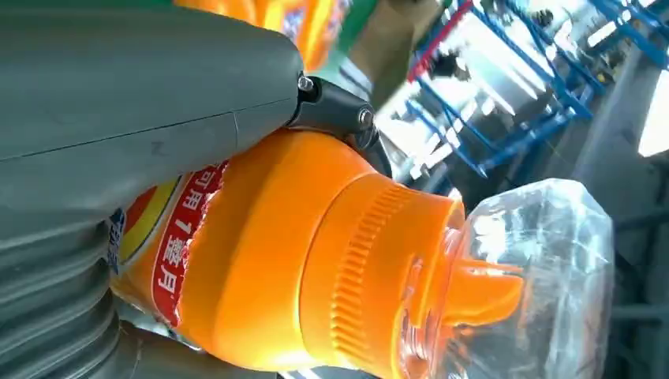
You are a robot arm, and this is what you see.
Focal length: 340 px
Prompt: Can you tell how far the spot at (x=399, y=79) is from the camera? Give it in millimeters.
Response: 878

